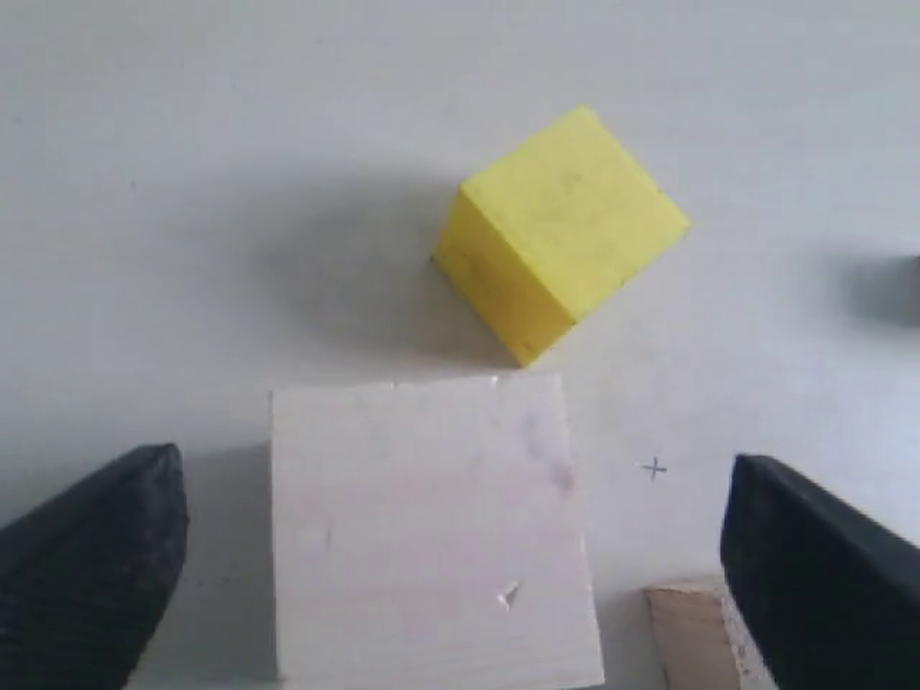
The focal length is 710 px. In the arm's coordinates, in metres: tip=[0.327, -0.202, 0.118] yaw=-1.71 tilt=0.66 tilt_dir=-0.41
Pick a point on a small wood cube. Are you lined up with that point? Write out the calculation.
Small wood cube: at (433, 564)
Spot straight below the gripper: (412, 505)
Error right in the picture: about 0.006 m
Error up in the picture: about -0.013 m
Picture right, in the arm's axes = (cos(yaw), sin(yaw)) = (cos(-1.71), sin(-1.71)) = (-0.139, -0.990)
Picture up, in the arm's axes = (-sin(yaw), cos(yaw)) = (0.990, -0.139)
Move = error right * picture right + error up * picture up = 0.006 * (-0.139, -0.990) + (-0.013) * (0.990, -0.139) = (-0.014, -0.004) m
Target = tip + move = (0.327, -0.202) + (-0.014, -0.004) = (0.313, -0.206) m
Length of the move = sqrt((-0.014)^2 + (-0.004)^2) = 0.015 m
Lined up (within 0.02 m)? 0.015 < 0.02, so yes
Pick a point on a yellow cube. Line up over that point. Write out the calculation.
Yellow cube: at (551, 229)
Spot straight below the gripper: (412, 505)
Error right in the picture: about 0.047 m
Error up in the picture: about 0.088 m
Picture right, in the arm's axes = (cos(yaw), sin(yaw)) = (cos(-1.71), sin(-1.71)) = (-0.139, -0.990)
Picture up, in the arm's axes = (-sin(yaw), cos(yaw)) = (0.990, -0.139)
Move = error right * picture right + error up * picture up = 0.047 * (-0.139, -0.990) + 0.088 * (0.990, -0.139) = (0.081, -0.059) m
Target = tip + move = (0.327, -0.202) + (0.081, -0.059) = (0.408, -0.261) m
Length of the move = sqrt(0.081^2 + (-0.059)^2) = 0.100 m
Lined up to begin with (within 0.02 m)? 0.100 >= 0.02, so no
